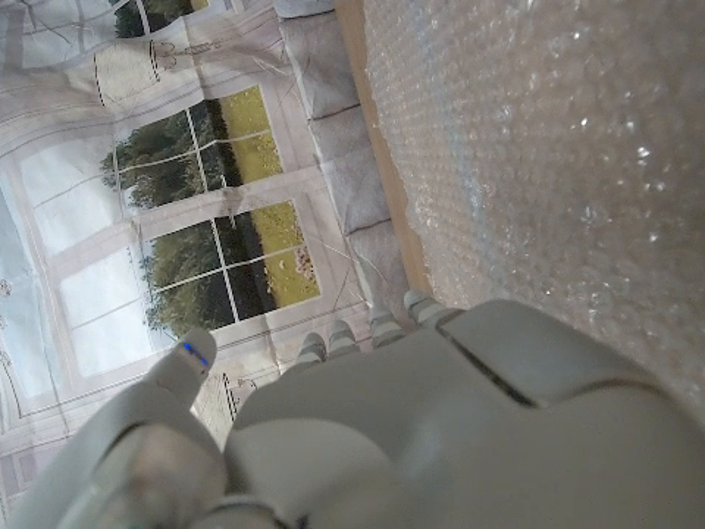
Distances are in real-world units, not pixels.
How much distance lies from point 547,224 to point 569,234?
0.046ft

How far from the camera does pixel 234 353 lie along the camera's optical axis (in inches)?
16.90

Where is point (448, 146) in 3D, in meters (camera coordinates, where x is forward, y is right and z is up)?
(0.268, 0.071, 0.083)

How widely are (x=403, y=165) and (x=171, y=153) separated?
0.364 metres

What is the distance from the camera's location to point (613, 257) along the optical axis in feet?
0.496

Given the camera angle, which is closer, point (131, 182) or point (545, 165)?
point (545, 165)

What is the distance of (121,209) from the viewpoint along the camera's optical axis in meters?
0.446

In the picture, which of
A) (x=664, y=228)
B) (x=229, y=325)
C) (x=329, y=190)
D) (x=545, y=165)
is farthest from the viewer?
(x=329, y=190)

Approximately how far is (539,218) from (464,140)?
3.22 inches

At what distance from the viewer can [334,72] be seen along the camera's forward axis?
1.813ft

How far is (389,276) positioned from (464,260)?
0.767 feet

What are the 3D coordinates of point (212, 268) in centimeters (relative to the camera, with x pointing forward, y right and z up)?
(44.4, -20.4, -0.5)

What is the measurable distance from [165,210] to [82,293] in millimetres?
184

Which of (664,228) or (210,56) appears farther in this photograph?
(210,56)

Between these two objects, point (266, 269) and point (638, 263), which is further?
point (266, 269)

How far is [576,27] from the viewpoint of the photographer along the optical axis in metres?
0.140

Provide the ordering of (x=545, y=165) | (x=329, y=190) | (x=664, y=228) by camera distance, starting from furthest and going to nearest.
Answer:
(x=329, y=190)
(x=545, y=165)
(x=664, y=228)

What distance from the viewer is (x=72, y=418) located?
1.475 ft

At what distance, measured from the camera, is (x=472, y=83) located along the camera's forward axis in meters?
0.216

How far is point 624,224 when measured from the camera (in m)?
0.142

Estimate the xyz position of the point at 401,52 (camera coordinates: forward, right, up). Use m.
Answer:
(0.316, 0.042, 0.179)

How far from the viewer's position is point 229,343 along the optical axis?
0.430 m

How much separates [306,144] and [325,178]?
0.062 metres
